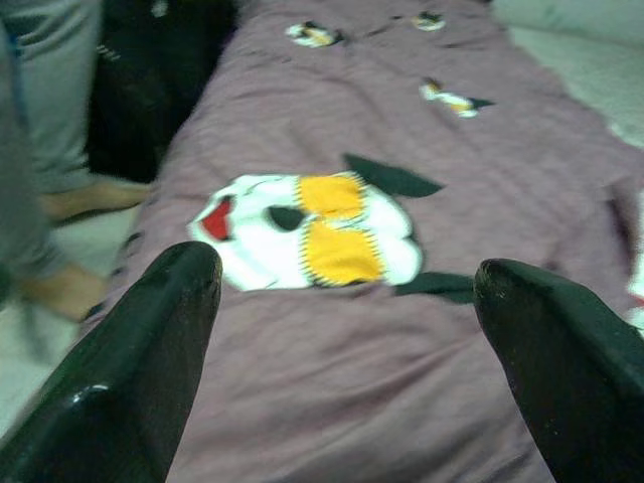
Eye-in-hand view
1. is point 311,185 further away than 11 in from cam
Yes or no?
yes
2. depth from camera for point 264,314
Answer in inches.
approximately 10.1 in
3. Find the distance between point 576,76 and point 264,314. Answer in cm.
approximately 101.7 cm
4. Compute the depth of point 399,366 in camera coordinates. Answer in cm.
approximately 22.0 cm
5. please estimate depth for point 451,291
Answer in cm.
approximately 29.0 cm
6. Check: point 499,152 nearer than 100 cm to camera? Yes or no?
yes
